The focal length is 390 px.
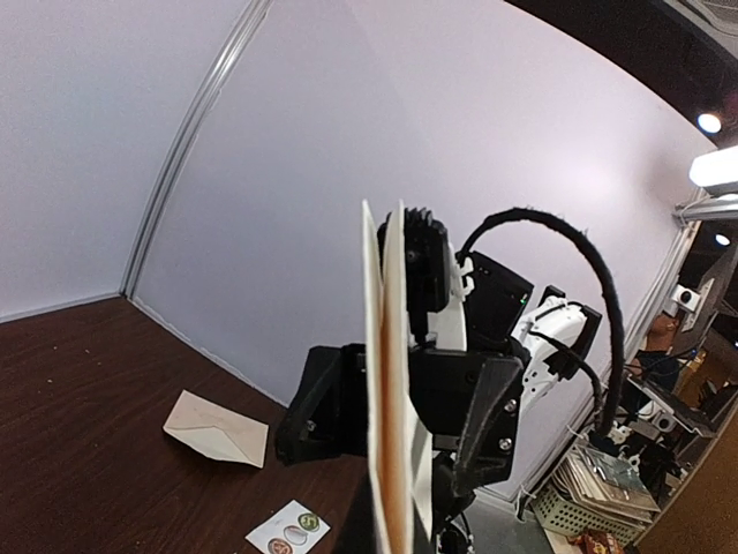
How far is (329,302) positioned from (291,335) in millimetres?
105

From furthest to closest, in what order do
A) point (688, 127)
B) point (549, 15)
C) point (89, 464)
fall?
point (549, 15) > point (688, 127) > point (89, 464)

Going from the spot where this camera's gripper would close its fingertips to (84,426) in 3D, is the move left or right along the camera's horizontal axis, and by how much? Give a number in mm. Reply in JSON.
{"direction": "left", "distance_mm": 392}

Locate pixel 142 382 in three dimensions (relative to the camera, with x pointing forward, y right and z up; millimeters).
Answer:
(544, -389, -153)

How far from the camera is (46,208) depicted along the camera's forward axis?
472 millimetres

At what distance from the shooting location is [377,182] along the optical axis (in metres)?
0.712

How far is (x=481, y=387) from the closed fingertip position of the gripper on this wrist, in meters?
0.093

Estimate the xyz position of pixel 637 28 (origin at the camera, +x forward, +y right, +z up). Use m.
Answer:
(1.652, 1.583, 1.600)

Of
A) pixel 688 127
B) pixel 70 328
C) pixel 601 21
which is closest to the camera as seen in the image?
pixel 70 328

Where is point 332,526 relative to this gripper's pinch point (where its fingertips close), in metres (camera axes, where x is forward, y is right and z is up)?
(0.387, -0.068, -0.285)

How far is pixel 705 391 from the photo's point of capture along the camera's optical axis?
2513 mm

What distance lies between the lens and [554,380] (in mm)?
510

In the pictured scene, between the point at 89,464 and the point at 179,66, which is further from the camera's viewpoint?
the point at 179,66

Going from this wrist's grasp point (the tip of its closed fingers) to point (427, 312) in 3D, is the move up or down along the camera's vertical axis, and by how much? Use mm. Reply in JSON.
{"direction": "up", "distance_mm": 41}

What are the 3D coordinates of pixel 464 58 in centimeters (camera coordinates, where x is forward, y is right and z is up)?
(66.3, 16.7, 45.5)

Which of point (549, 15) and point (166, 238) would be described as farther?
point (549, 15)

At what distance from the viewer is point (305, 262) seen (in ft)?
2.438

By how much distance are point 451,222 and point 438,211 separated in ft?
0.099

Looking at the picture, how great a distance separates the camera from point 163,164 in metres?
0.727

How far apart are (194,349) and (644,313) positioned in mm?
915

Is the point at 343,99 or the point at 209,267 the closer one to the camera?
the point at 343,99

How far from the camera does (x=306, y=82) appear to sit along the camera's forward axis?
2.324 feet

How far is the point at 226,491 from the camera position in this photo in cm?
44.6

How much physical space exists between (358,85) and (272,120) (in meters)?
0.187

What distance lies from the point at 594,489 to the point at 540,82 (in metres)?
0.825

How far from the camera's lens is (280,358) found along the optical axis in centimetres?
76.8

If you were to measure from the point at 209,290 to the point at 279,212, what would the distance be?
22.8 cm
